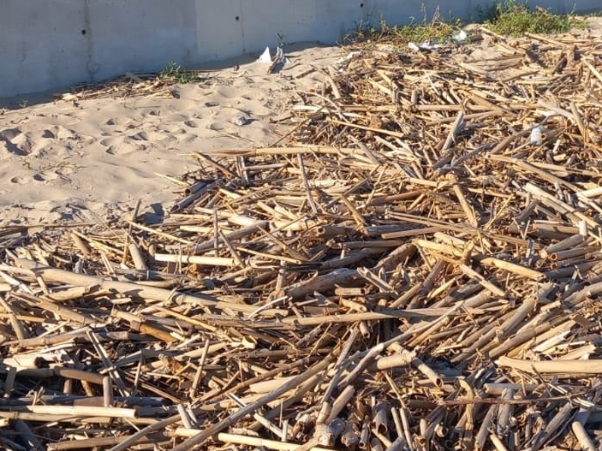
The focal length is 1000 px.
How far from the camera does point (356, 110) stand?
7407 millimetres

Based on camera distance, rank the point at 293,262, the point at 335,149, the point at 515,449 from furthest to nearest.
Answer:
the point at 335,149 → the point at 293,262 → the point at 515,449

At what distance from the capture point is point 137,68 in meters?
8.87

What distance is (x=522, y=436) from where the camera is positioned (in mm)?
3912

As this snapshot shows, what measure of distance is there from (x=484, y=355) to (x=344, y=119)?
3149mm

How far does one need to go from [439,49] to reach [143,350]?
5.62 metres

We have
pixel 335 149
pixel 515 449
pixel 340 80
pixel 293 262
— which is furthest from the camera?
pixel 340 80

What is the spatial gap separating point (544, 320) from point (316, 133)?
115 inches

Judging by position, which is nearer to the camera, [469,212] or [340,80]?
[469,212]

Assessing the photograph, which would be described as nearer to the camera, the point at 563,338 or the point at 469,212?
the point at 563,338

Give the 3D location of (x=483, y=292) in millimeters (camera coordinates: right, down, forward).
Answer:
(868, 315, 4759)

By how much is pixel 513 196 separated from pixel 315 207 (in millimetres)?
1158

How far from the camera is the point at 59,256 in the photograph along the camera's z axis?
5246mm

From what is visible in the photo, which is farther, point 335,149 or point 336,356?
point 335,149

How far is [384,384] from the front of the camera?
13.5 ft

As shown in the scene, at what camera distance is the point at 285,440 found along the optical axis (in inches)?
149

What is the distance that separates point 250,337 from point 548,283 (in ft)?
4.75

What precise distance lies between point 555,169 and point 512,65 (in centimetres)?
289

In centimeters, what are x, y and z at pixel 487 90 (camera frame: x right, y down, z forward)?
(145, -105, 763)

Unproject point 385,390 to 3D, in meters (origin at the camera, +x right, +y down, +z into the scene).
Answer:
(0.34, 0.66, 4.09)

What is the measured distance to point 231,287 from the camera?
4.80 meters

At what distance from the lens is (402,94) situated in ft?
25.0

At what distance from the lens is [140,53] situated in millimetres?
8877
